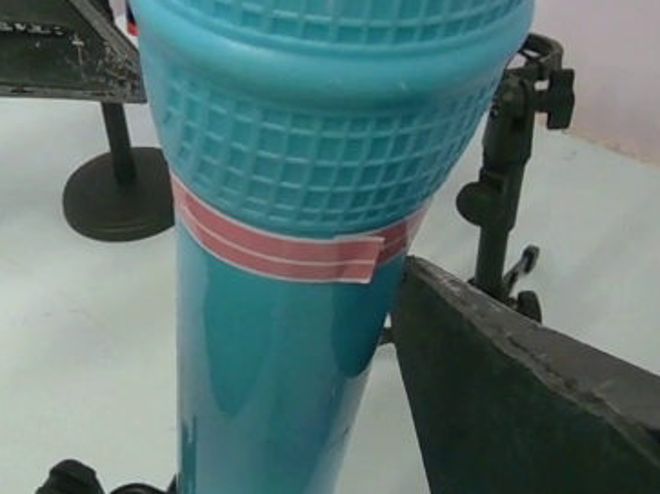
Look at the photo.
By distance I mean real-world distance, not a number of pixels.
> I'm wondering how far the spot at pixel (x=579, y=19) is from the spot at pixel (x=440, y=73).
Between the spot at pixel (x=440, y=73) and the spot at pixel (x=579, y=19), the distance is 24.5 inches.
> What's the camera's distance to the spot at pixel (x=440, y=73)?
From the look of it, the spot at pixel (x=440, y=73) is 3.1 inches from the camera.
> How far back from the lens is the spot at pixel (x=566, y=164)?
The estimated depth of the spot at pixel (x=566, y=164) from the camera is 25.7 inches.
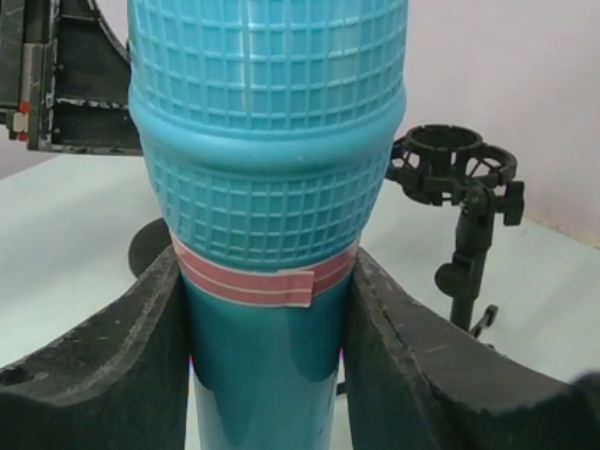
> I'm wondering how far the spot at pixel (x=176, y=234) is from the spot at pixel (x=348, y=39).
Between the spot at pixel (x=348, y=39) and the spot at pixel (x=176, y=234), the distance is 1.8 inches.
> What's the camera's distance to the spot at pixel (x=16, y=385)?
From the look of it, the spot at pixel (x=16, y=385) is 2.7 inches from the camera.
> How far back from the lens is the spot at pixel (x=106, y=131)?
The estimated depth of the spot at pixel (x=106, y=131) from the camera is 11.7 inches.
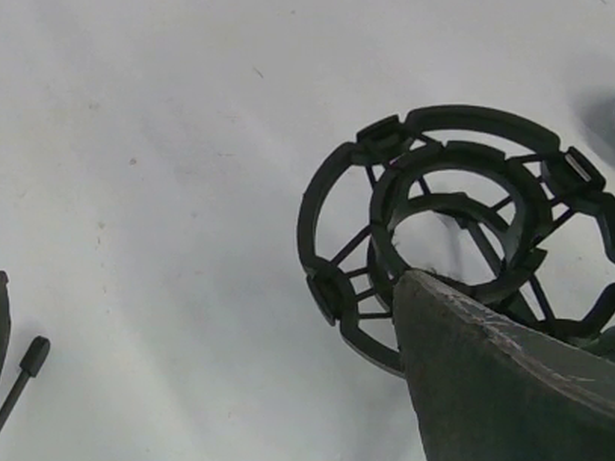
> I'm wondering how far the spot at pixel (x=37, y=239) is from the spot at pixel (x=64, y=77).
Between the spot at pixel (x=64, y=77) and the spot at pixel (x=37, y=239), the distance is 4.7 inches.
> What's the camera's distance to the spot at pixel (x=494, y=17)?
From the look of it, the spot at pixel (x=494, y=17) is 18.4 inches from the camera.
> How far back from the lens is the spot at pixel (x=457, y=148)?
The estimated depth of the spot at pixel (x=457, y=148) from the camera is 8.3 inches.
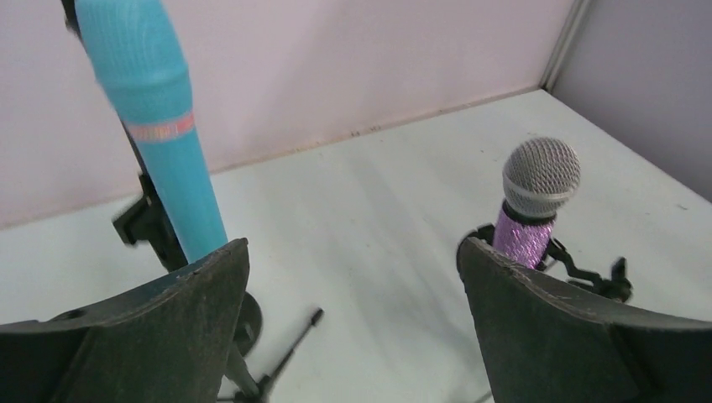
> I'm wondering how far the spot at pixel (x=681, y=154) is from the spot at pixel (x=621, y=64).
Between the spot at pixel (x=621, y=64) and the spot at pixel (x=681, y=154), the distance is 8.3 inches.
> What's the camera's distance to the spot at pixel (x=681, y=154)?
From the look of it, the spot at pixel (x=681, y=154) is 26.9 inches from the camera.
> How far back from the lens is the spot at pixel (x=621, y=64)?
The estimated depth of the spot at pixel (x=621, y=64) from the camera is 28.8 inches.
